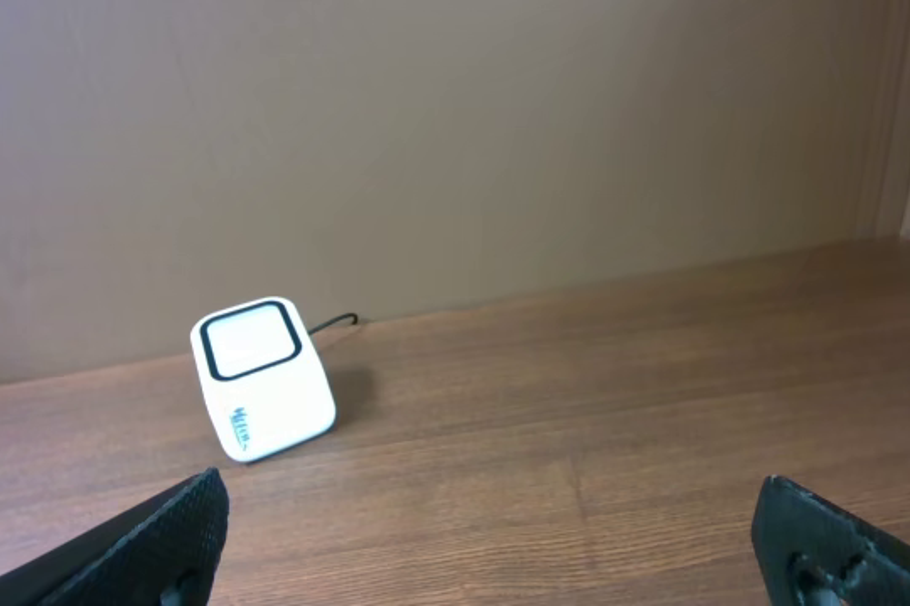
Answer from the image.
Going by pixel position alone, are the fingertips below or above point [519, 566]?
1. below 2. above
2
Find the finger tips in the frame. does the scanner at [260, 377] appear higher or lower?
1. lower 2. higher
2
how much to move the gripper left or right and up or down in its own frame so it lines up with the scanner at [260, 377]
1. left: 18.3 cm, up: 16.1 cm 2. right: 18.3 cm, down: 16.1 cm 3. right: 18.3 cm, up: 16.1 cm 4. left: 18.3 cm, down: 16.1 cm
4
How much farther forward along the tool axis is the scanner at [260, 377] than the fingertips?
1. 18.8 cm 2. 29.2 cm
2
